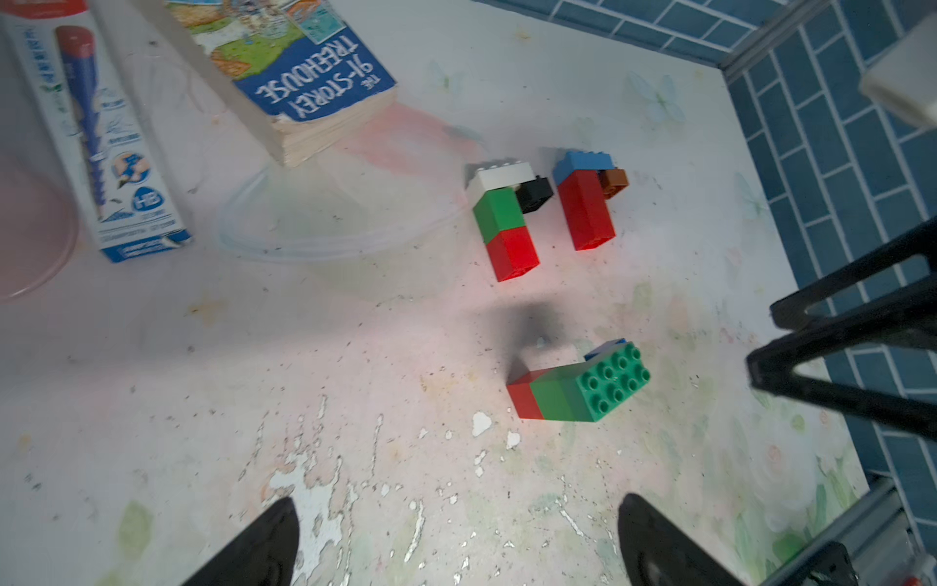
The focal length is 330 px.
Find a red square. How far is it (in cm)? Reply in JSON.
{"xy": [512, 253], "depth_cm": 30.8}
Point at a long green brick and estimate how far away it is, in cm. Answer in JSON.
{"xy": [499, 214], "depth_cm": 31.3}
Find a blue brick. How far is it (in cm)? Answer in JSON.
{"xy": [798, 172], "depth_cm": 58.9}
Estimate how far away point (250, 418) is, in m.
0.232
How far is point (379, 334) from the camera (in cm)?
27.7
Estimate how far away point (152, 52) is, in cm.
25.8
